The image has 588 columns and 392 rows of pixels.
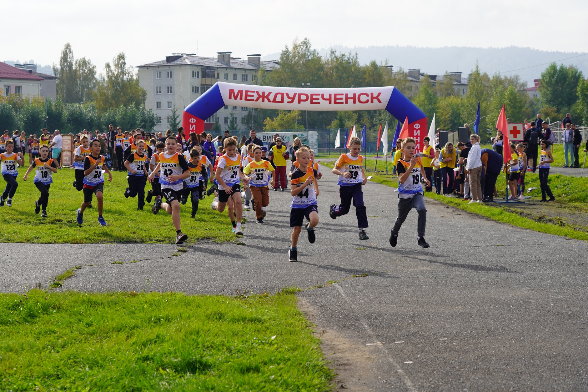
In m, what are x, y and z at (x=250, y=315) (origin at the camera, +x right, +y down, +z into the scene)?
(-0.42, 1.18, 5.68)

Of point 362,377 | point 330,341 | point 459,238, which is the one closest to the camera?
point 362,377

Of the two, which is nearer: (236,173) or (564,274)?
(564,274)

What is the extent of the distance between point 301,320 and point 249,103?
53.4ft

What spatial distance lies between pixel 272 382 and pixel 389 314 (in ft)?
6.77

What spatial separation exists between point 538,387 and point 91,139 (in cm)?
3038

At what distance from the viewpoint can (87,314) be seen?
18.9ft

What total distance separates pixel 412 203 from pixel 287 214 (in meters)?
5.64

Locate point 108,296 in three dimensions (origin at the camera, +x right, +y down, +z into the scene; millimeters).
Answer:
(-2073, 1122, 6447)

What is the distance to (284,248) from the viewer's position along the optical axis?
1020cm

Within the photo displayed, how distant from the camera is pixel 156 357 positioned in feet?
15.1

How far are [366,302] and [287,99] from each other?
1558 cm

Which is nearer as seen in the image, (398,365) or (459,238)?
(398,365)

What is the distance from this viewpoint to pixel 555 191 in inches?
746

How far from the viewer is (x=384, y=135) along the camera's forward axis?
3441 centimetres

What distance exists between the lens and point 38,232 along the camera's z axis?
36.8 ft

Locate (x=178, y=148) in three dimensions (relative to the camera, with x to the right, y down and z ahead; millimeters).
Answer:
(-2741, -1118, 13722)

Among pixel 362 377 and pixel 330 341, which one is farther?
pixel 330 341

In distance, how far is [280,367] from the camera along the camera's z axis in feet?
14.6

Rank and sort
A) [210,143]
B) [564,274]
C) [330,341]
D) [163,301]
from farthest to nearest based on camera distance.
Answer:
1. [210,143]
2. [564,274]
3. [163,301]
4. [330,341]

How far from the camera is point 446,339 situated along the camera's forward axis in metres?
5.13

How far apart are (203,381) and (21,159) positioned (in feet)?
42.2

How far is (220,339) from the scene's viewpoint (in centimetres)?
500
